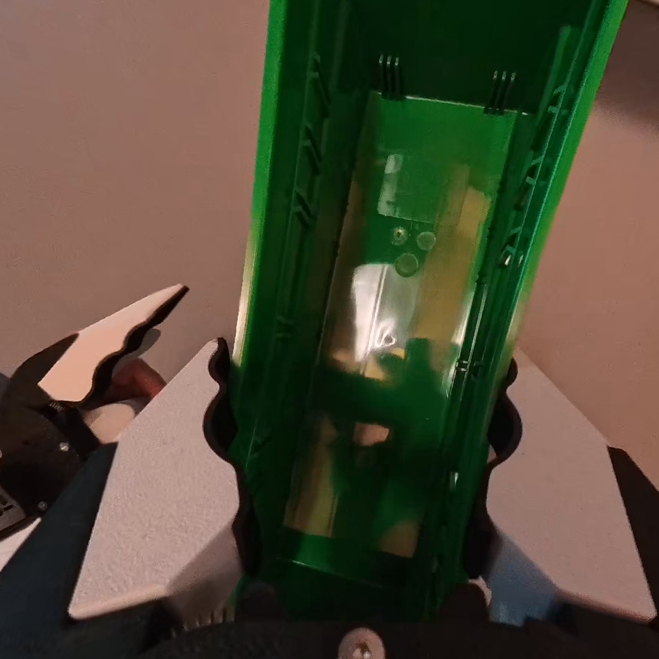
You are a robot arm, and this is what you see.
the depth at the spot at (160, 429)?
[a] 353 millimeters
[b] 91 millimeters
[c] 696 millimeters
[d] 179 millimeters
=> [b] 91 millimeters
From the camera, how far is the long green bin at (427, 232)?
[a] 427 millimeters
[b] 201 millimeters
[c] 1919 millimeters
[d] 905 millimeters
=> [b] 201 millimeters
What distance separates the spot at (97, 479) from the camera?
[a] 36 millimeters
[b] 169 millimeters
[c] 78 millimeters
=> [c] 78 millimeters
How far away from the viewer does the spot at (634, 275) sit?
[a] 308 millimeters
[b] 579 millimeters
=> [a] 308 millimeters
